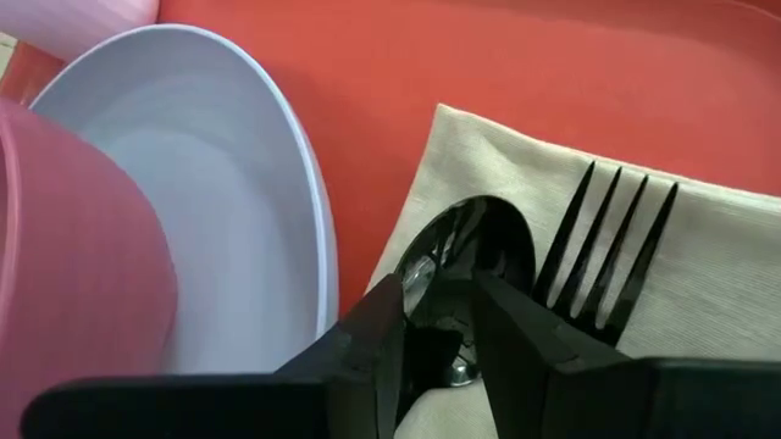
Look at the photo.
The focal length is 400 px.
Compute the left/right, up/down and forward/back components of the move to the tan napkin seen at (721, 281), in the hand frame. Travel 2.8 inches to the right, 0.3 inches up and 0.4 inches back.
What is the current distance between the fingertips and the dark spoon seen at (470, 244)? 0.9 inches away.
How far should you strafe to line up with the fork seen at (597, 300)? Estimate: 1.8 inches to the right.
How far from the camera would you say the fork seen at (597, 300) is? 4.4 inches.
